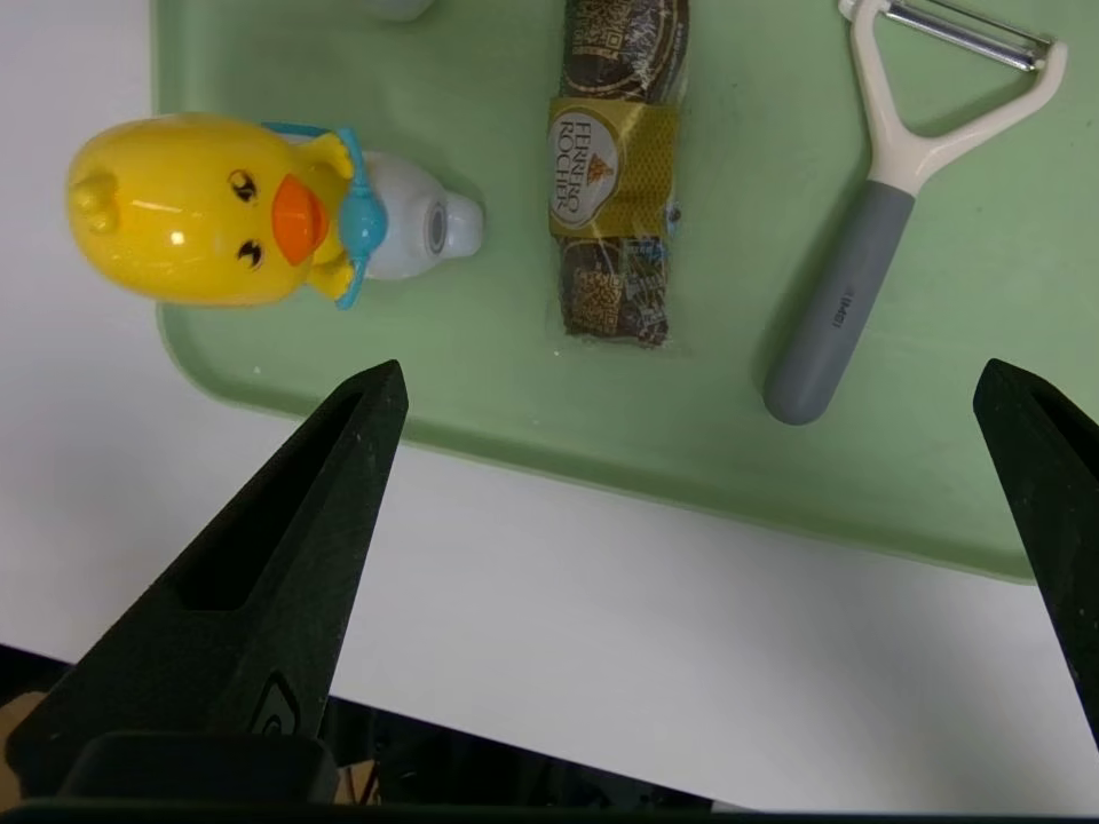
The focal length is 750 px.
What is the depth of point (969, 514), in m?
0.28
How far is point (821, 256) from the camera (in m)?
0.26
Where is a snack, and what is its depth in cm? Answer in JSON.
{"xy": [615, 116], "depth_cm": 22.4}
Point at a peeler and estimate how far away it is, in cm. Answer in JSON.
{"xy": [910, 156], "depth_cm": 23.5}
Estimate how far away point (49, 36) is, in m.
0.29
